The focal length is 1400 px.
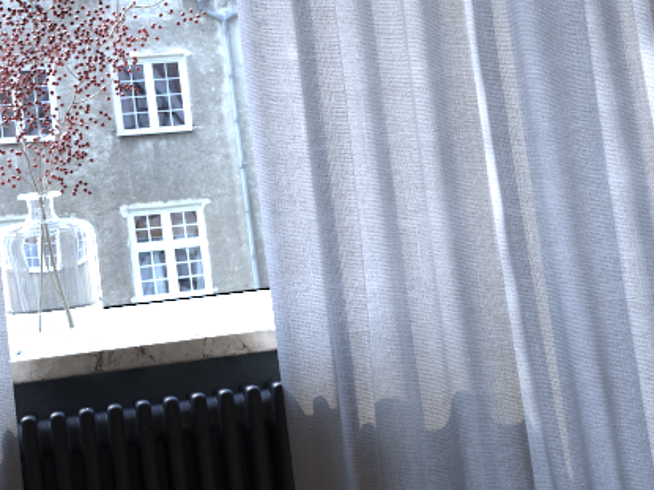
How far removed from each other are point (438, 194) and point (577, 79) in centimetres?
32

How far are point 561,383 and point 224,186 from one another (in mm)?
799

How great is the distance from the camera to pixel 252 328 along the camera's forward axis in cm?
277

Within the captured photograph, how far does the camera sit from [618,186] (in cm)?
250

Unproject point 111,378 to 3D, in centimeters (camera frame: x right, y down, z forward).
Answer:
(-38, 24, 252)

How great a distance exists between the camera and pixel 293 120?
7.96ft

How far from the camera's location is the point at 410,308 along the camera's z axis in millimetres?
2405

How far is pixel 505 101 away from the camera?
8.03ft

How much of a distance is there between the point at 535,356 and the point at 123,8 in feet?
3.32

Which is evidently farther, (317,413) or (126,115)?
(126,115)

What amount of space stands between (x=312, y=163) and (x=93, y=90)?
0.58 metres

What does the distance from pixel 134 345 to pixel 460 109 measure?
70 cm

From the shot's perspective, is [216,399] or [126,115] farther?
[126,115]

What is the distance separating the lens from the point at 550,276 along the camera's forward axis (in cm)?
245

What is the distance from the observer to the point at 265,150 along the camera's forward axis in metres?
2.42

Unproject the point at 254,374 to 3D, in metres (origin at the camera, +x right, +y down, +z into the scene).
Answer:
(-0.13, 0.23, 2.57)

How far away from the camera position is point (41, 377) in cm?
245

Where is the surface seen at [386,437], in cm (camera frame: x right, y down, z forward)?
(10, 33, 243)

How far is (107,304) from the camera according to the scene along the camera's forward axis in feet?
9.00

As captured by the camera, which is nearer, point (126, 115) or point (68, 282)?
point (68, 282)

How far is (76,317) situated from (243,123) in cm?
55
